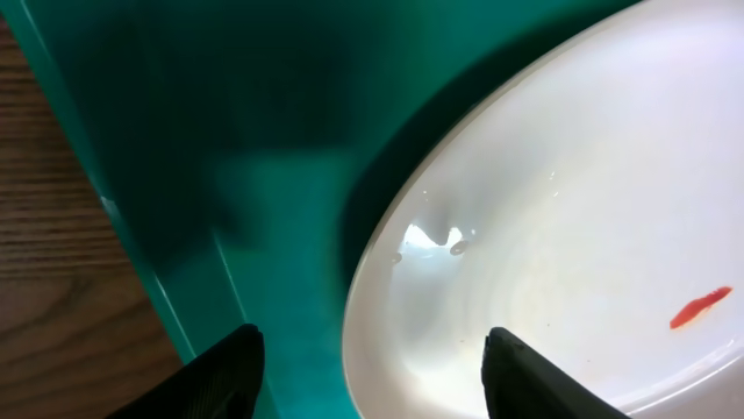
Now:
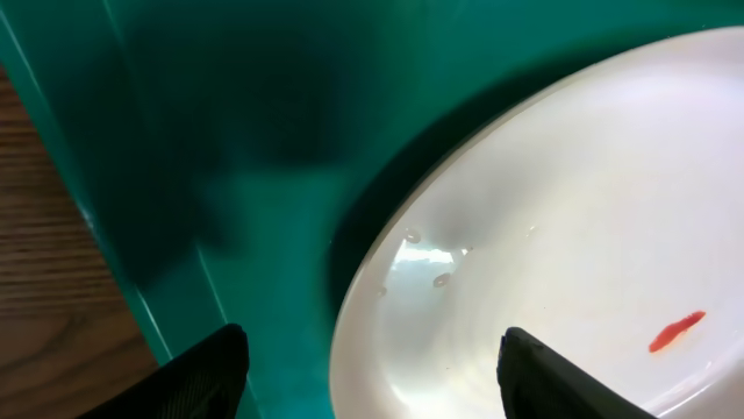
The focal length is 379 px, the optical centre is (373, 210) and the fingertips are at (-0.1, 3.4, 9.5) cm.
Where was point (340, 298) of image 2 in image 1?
[349, 280]
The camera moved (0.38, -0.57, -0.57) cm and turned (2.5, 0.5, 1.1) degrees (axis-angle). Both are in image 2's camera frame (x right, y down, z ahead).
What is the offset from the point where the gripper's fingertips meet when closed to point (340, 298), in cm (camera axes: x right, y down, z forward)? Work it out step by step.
Match in image 1: (349, 280)
Lens distortion: small
Corrected for the turn = (349, 280) rotated by (-2.5, -0.5, -1.1) degrees = (347, 298)
Parallax in x = 347 - 340 = 7 px, too small to triangulate
Depth ≈ 12.5 cm
Right of the camera = (x - centre x) × depth / focal length = (340 - 373) × 12.5 / 379 = -1.1 cm
Down from the camera = (y - centre y) × depth / focal length = (298 - 210) × 12.5 / 379 = 2.9 cm
Offset = (right, down, depth) - fingertips = (-1.1, 2.9, 12.5) - (-0.1, 3.4, 9.5) = (-1.0, -0.5, 3.0) cm
Between the fingers? no
